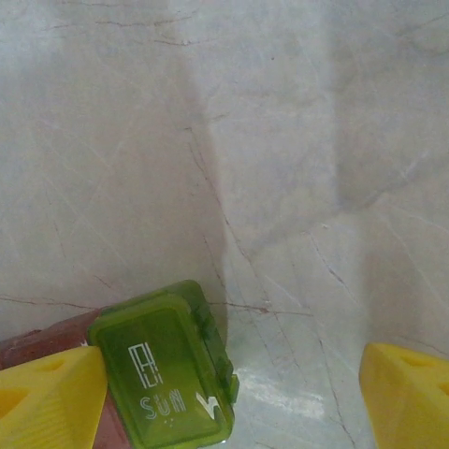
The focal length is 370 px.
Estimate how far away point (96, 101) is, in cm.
11.1
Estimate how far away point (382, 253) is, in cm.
10.1
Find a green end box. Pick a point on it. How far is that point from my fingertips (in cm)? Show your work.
Where the fingertips would meet: pixel (230, 364), depth ≈ 9.3 cm
Green end box: pixel (174, 383), depth ≈ 9.4 cm
Forward = object depth - fingertip depth = 9.4 - 9.3 = 0.1 cm
Right of the fingertips ≈ -1.4 cm
Down from the fingertips ≈ 0.5 cm
Distance = sqrt(forward^2 + right^2 + down^2) = sqrt(0.1^2 + (-1.4)^2 + 0.5^2) = 1.5 cm
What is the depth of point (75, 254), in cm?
11.9
